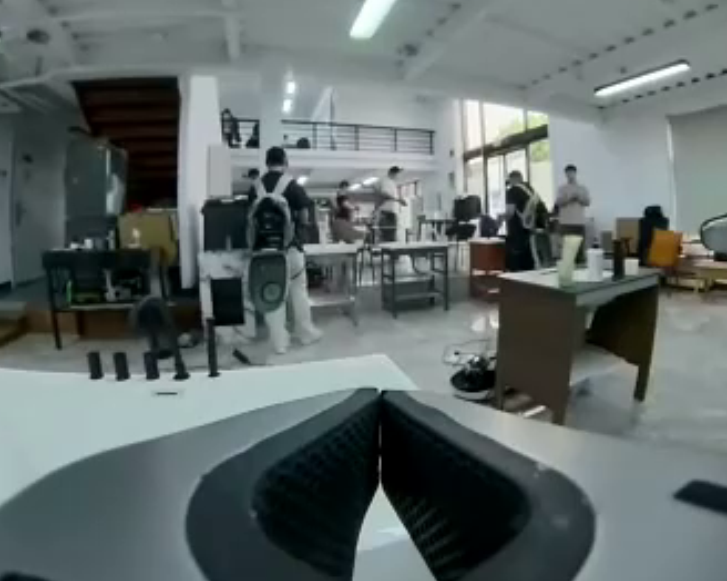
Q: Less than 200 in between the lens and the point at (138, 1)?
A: Yes
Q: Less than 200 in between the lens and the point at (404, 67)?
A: Yes
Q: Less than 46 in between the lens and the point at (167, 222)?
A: No
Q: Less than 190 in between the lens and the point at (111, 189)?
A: Yes
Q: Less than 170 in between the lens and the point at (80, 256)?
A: Yes
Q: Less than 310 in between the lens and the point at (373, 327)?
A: Yes
